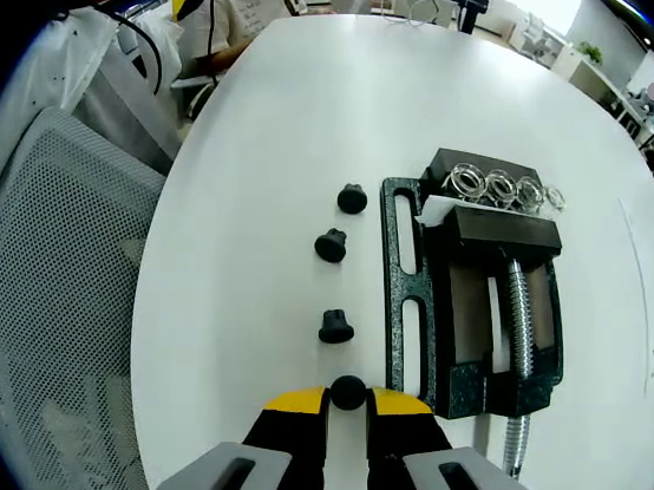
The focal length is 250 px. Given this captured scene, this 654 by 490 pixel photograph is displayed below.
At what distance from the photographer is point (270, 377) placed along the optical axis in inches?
4.94

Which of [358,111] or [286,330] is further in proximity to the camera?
[358,111]

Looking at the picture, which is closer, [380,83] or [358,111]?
[358,111]

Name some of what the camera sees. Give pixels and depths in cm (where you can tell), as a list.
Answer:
- mesh chair [56, 325]
- vise [471, 301]: 11.0 cm

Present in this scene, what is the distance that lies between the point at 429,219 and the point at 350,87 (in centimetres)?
18.4

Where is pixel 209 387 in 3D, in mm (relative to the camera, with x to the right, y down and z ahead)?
(-74, 85, 123)

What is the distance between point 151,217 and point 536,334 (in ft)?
1.005

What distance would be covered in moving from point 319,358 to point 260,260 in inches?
2.73

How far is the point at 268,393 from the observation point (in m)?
0.122

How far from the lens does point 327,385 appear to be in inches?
4.83

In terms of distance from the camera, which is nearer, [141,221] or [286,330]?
[286,330]

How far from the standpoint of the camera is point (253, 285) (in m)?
0.147

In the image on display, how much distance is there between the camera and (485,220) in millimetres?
107

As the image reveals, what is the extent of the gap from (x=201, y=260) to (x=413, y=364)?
0.149 meters

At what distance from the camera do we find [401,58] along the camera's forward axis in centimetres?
25.8

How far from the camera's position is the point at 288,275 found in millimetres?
148

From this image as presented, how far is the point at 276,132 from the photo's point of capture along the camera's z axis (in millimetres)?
198

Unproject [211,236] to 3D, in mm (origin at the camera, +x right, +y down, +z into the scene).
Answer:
(-80, -7, 162)
